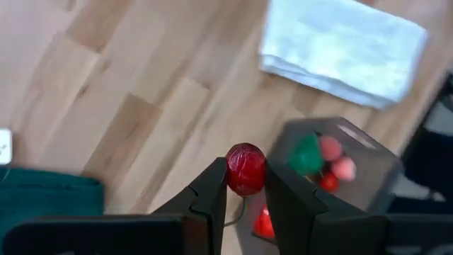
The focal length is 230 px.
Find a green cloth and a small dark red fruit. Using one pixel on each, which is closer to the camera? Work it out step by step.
Green cloth: pixel (39, 193), depth ≈ 23.9 cm
Small dark red fruit: pixel (245, 159), depth ≈ 10.2 cm
Compare the depths: 10.2 < 23.9
Answer: small dark red fruit
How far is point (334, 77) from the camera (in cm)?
30.6
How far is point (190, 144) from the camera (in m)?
0.285
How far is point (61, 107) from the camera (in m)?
0.243
